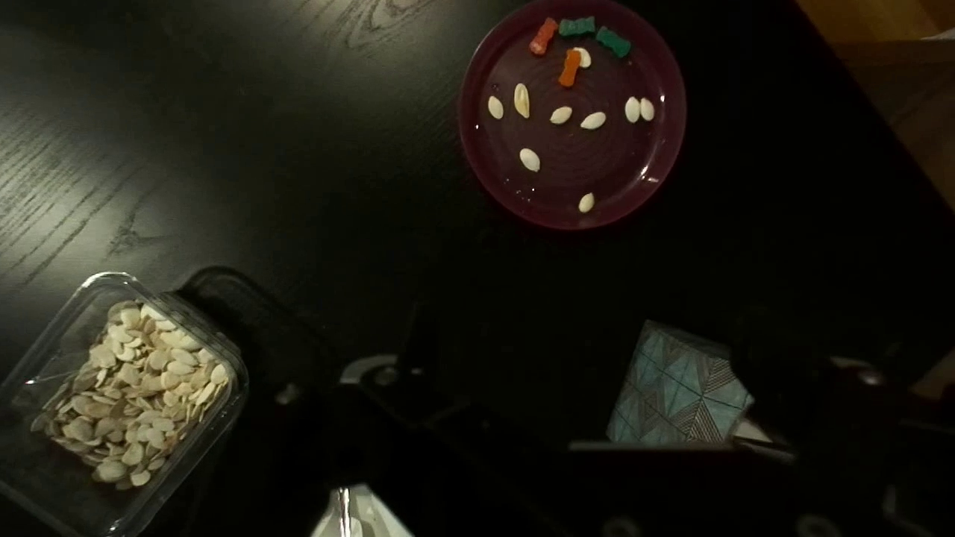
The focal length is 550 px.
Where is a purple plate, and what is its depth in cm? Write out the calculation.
Pixel: (612, 161)
Opposite edges: (458, 114), (685, 114)
Apparent size = 685 - 458 = 227 px
True size ≈ 18.9 cm
Depth = focal length · true size / apparent size = 550 · 18.9 / 227 = 45.8 cm
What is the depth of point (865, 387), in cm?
11.3
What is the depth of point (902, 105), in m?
0.935
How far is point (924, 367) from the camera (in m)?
0.510
